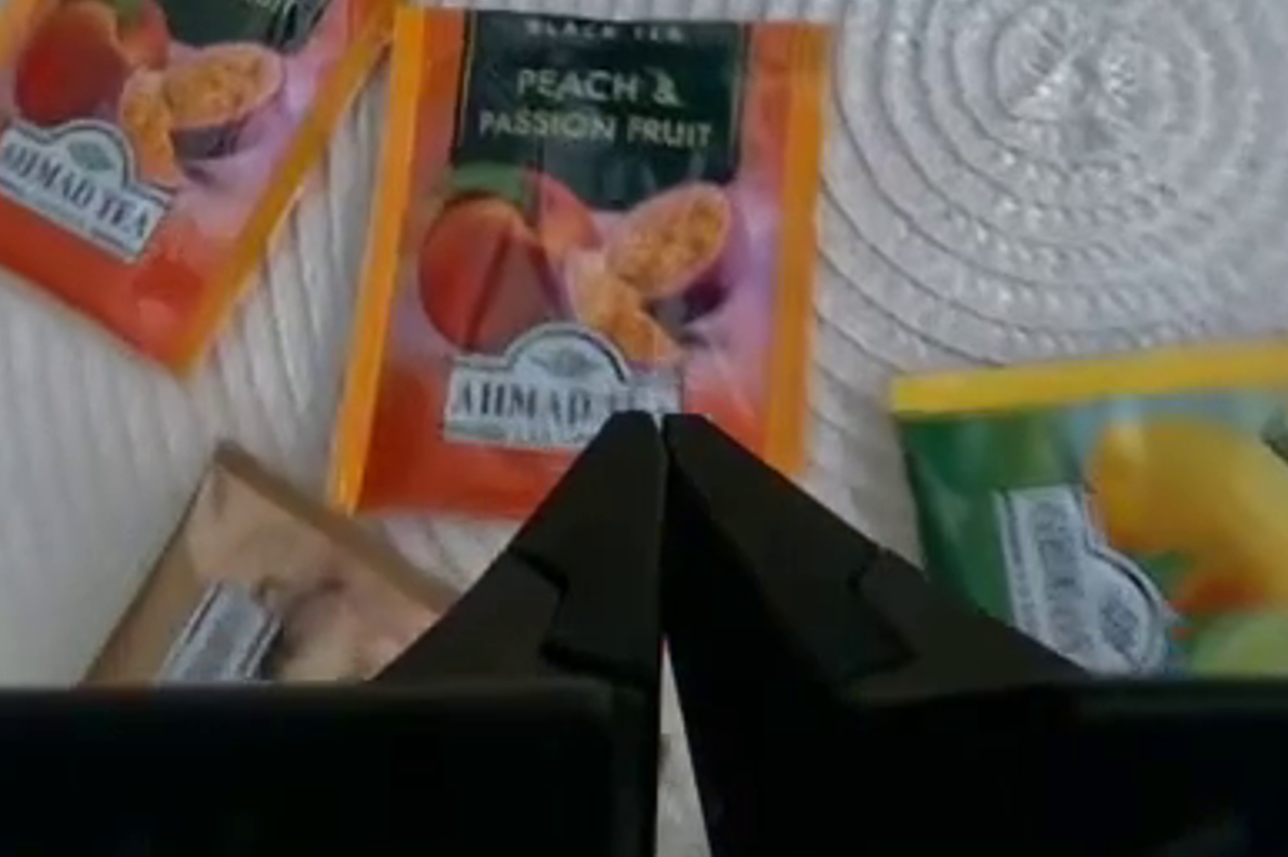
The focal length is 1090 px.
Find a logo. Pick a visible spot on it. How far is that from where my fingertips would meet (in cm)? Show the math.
Where the fingertips would meet: pixel (674, 455), depth ~ 10.9 cm
Logo: pixel (538, 395), depth ~ 15.0 cm
Ahead = object depth - fingertip depth = 15.0 - 10.9 = 4.1 cm
Right of the fingertips ~ -1.5 cm
Down from the fingertips ~ -0.1 cm
Straight-line distance = sqrt(ahead**2 + right**2 + down**2) = sqrt(4.1**2 + (-1.5)**2 + (-0.1)**2) = 4.4 cm
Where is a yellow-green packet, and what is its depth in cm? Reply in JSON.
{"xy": [1222, 511], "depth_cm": 13.1}
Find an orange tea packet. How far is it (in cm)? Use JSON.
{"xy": [108, 165], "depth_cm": 16.9}
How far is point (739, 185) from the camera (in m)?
0.153
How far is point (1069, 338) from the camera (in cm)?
14.2
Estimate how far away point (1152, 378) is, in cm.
13.7
